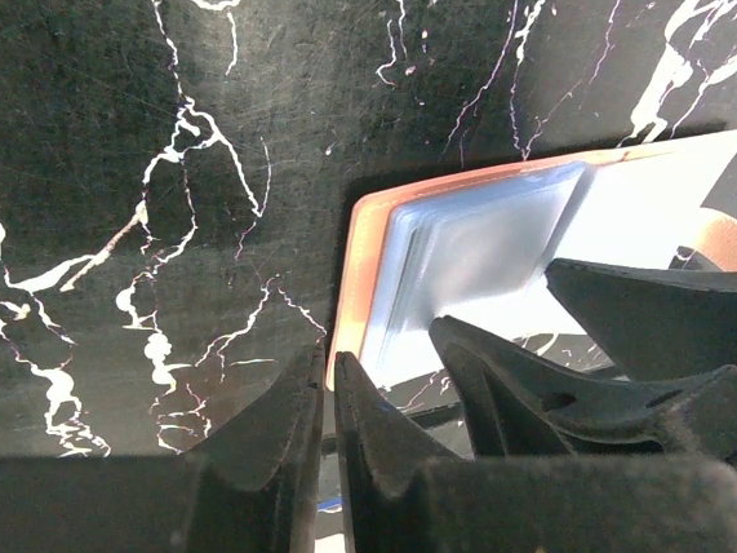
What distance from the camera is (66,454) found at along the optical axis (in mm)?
203

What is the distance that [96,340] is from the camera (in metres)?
0.168

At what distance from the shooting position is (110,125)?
0.123 m

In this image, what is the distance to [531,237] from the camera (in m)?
0.202

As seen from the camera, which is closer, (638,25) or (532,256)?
(638,25)

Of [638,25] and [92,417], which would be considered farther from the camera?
[92,417]

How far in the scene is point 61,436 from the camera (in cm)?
19.5

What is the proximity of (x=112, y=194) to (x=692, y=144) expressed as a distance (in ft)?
0.655

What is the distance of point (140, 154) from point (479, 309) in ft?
0.459

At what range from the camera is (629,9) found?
0.159 m

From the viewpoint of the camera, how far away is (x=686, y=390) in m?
0.111

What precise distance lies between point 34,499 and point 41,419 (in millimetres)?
184

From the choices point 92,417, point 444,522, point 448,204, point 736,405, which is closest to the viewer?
point 444,522

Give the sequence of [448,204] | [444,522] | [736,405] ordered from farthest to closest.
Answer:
[448,204], [736,405], [444,522]

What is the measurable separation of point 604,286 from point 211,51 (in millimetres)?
154

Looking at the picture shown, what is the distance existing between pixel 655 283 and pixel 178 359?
0.161 metres

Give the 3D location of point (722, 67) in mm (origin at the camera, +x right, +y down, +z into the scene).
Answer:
(117, -69, 193)

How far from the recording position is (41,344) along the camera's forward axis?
16.0 centimetres

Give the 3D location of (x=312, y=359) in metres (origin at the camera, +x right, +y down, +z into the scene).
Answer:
(-0.013, 0.020, 0.132)

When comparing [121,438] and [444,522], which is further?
[121,438]

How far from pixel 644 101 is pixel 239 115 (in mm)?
135

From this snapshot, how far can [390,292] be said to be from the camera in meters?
0.194

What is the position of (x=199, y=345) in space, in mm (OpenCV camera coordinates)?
(-58, 24, 189)
